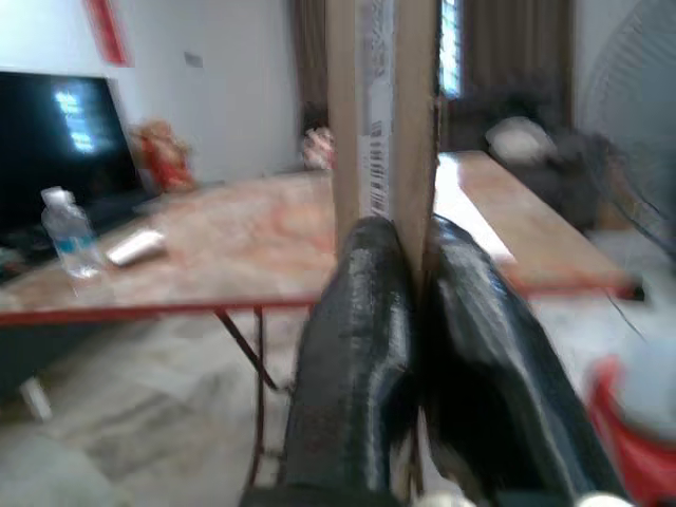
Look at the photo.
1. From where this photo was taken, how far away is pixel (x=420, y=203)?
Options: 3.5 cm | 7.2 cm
7.2 cm
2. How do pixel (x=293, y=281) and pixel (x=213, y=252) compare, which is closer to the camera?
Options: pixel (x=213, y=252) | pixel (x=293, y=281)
pixel (x=293, y=281)
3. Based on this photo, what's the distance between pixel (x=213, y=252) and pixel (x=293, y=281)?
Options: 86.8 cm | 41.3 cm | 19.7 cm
19.7 cm
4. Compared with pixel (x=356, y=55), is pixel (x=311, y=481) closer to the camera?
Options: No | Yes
Yes
